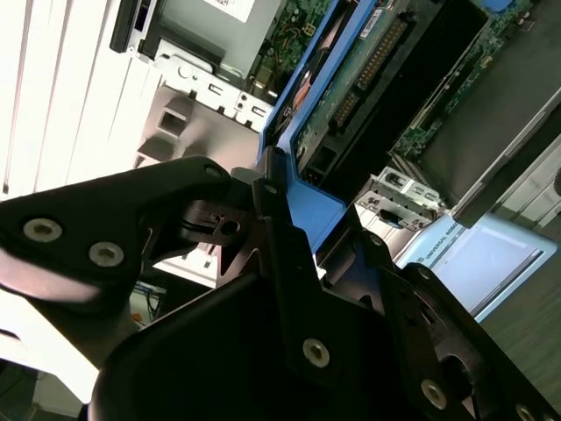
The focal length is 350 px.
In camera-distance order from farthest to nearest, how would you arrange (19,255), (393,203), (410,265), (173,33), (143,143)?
1. (143,143)
2. (393,203)
3. (173,33)
4. (410,265)
5. (19,255)

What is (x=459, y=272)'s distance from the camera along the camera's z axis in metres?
0.56

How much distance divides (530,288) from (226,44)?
80.26 inches

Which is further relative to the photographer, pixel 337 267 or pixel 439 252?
pixel 439 252

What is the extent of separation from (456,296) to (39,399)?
230.3 cm

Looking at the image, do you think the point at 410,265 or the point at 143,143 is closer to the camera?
the point at 410,265

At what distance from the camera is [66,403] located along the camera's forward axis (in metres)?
1.92

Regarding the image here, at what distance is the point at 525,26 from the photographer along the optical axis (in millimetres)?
378

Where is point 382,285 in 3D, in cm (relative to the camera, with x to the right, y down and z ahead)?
(2.9, 2.2, 9.8)

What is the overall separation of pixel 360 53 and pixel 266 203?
7.3 cm

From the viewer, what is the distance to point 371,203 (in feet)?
1.23

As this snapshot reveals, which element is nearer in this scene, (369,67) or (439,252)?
(369,67)

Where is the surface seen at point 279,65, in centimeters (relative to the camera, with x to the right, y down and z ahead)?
(-0.1, -16.8, 40.6)

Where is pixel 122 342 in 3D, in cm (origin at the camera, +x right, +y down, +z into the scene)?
(-2.8, 2.4, 6.1)

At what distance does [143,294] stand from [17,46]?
4.116 ft

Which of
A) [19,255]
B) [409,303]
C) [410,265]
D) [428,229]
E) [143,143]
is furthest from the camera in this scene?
[428,229]

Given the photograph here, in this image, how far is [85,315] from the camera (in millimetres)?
66

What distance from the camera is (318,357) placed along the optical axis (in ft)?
0.22

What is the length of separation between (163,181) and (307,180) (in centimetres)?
6.6

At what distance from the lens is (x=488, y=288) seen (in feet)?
1.93

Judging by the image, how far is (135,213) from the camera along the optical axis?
80 mm

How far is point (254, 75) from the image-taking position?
0.40 m

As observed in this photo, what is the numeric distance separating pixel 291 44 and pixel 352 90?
0.993 feet
